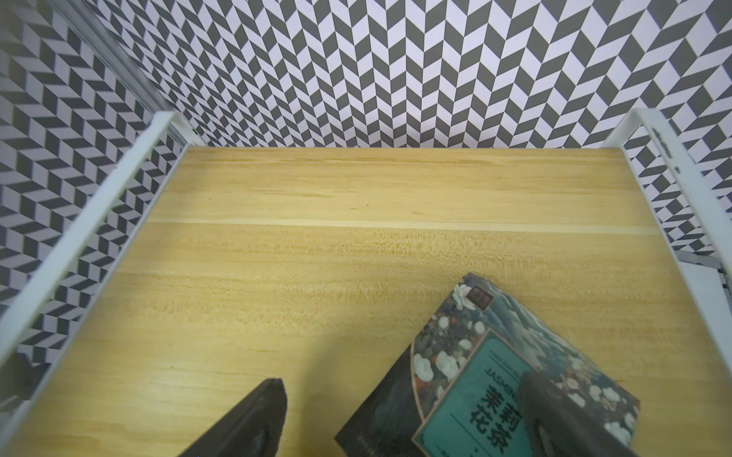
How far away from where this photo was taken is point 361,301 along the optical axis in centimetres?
12.3

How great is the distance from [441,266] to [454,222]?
0.025 m

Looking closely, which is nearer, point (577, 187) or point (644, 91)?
point (577, 187)

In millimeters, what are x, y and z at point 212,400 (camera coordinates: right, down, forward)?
(-71, 64, 106)

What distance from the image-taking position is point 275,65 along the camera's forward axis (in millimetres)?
400

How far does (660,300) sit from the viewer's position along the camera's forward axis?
4.53 inches

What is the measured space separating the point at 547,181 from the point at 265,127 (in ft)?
1.716

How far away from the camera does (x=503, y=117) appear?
1.213 feet

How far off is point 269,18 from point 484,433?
1.539ft

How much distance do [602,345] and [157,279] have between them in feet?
0.694

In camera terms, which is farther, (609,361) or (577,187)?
(577,187)

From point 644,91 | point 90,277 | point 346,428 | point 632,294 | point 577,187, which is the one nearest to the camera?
point 346,428

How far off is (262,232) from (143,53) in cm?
56.0

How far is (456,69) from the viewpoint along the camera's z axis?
0.336m

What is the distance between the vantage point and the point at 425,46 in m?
0.324

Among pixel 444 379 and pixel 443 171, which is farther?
pixel 443 171

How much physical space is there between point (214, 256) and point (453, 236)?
0.128m

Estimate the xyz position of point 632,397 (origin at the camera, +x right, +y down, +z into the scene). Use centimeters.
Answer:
(9.6, 5.7, 9.7)

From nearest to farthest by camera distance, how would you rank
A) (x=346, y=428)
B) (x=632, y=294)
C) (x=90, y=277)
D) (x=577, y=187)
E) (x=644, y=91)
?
1. (x=346, y=428)
2. (x=632, y=294)
3. (x=577, y=187)
4. (x=644, y=91)
5. (x=90, y=277)

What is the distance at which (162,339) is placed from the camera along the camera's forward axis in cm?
11.8

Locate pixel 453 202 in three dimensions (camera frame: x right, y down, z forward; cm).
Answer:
(4.1, -1.9, 14.5)

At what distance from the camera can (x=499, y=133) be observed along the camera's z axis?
38.9 cm

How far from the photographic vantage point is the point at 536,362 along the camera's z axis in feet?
0.328
